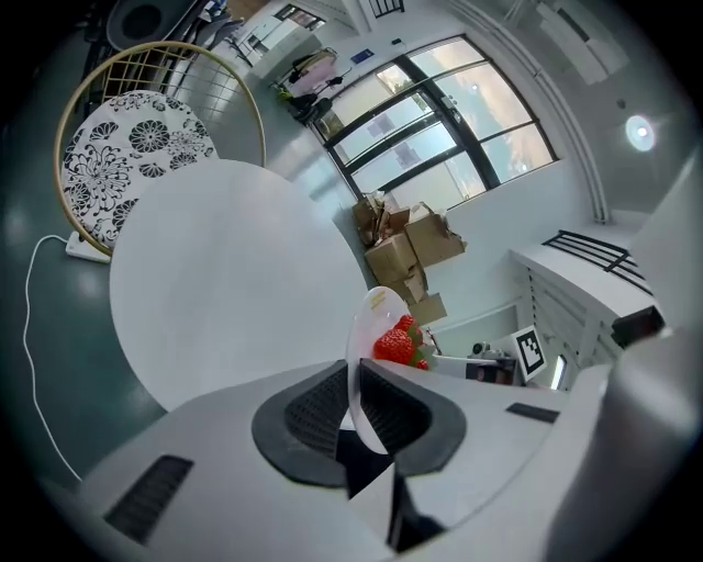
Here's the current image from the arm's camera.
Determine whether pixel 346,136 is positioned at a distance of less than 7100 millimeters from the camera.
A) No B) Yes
B) Yes

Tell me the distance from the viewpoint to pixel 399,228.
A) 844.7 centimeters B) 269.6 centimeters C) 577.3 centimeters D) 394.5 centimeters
B) 269.6 centimeters

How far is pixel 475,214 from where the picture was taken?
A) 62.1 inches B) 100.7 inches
B) 100.7 inches

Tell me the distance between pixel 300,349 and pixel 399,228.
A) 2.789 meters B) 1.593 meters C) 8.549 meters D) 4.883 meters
A) 2.789 meters

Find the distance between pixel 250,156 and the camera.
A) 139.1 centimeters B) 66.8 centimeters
A) 139.1 centimeters

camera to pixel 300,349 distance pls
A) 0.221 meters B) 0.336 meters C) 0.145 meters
A) 0.221 meters

